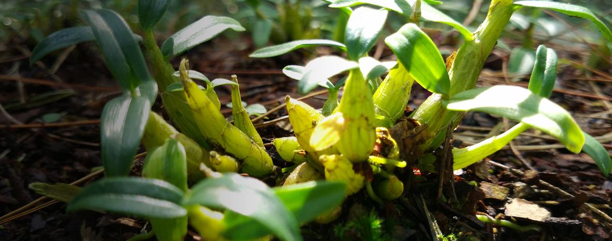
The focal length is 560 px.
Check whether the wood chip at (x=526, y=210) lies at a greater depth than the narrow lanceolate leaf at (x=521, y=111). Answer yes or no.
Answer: Yes
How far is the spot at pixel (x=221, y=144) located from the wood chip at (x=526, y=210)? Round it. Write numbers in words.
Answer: Six inches
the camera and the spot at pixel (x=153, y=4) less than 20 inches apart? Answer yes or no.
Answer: Yes
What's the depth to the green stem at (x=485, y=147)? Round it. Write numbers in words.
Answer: Ten inches
